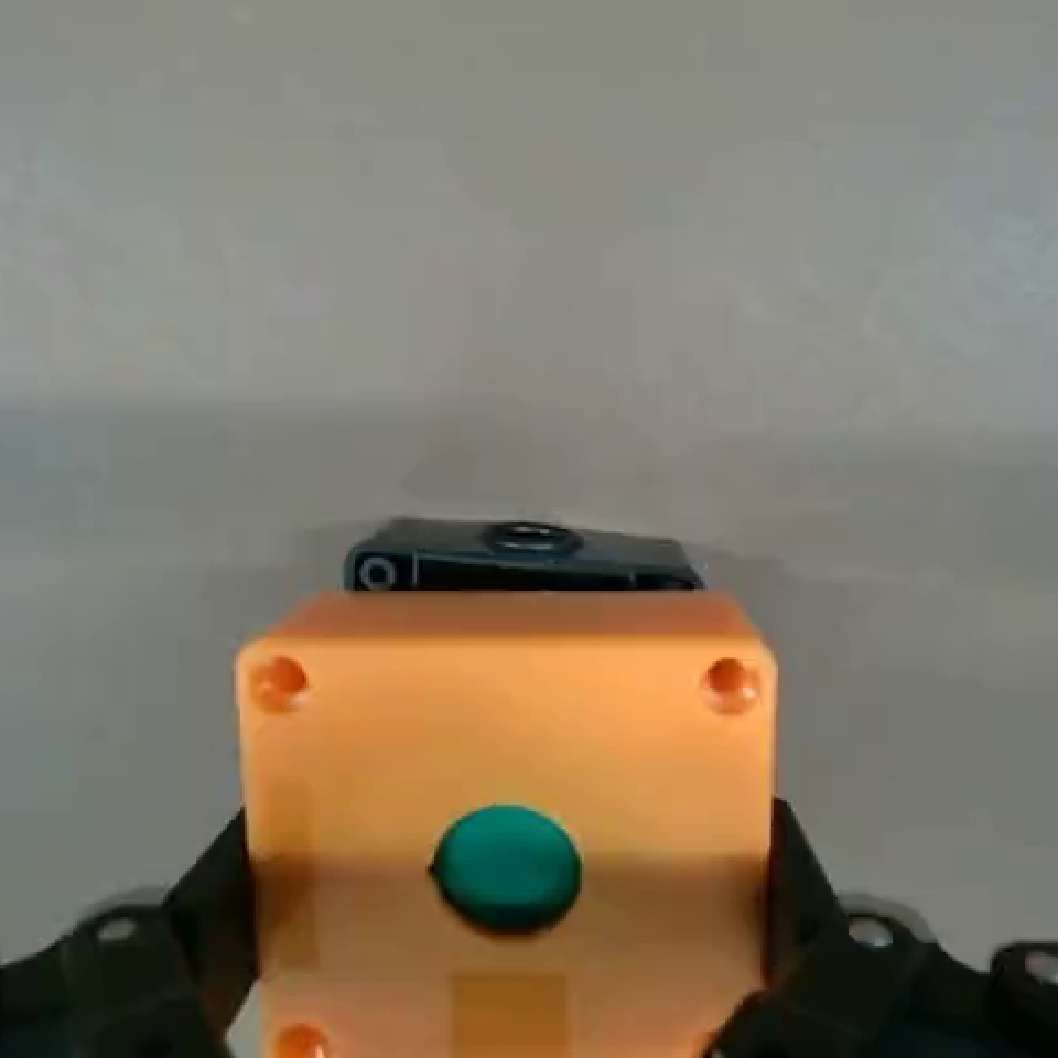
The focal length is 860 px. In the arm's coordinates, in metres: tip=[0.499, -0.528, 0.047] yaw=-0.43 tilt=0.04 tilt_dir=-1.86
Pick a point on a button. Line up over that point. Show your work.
Button: pixel (505, 867)
Where the gripper would land: (525, 818)
Error right in the image ≈ -0.001 m
Error up in the image ≈ 0.007 m (measured in the arm's xy plane; from this camera angle, the point appears below the landing spot)
Image right, in the arm's axes = (cos(yaw), sin(yaw)) = (cos(-0.43), sin(-0.43)) = (0.909, -0.417)
Image up, in the arm's axes = (-sin(yaw), cos(yaw)) = (0.417, 0.909)
Move = error right · image right + error up · image up = -0.001 · (0.909, -0.417) + 0.007 · (0.417, 0.909) = (0.002, 0.007) m
New position = tip + move = (0.499, -0.528) + (0.002, 0.007) = (0.501, -0.521) m
Distance to move = √(0.002² + 0.007²) = 0.007 m
Lined up before moving (within 0.02 m)? 0.007 < 0.02, so yes
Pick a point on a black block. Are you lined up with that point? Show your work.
Black block: pixel (523, 556)
Where the gripper would land: (525, 818)
Error right in the image ≈ -0.002 m
Error up in the image ≈ 0.044 m
Image right, in the arm's axes = (cos(yaw), sin(yaw)) = (cos(-0.43), sin(-0.43)) = (0.909, -0.417)
Image up, in the arm's axes = (-sin(yaw), cos(yaw)) = (0.417, 0.909)
Move = error right · image right + error up · image up = -0.002 · (0.909, -0.417) + 0.044 · (0.417, 0.909) = (0.017, 0.041) m
New position = tip + move = (0.499, -0.528) + (0.017, 0.041) = (0.516, -0.487) m
Distance to move = √(0.017² + 0.041²) = 0.044 m
Lined up (within 0.02 m)? 0.044 ≥ 0.02, so no
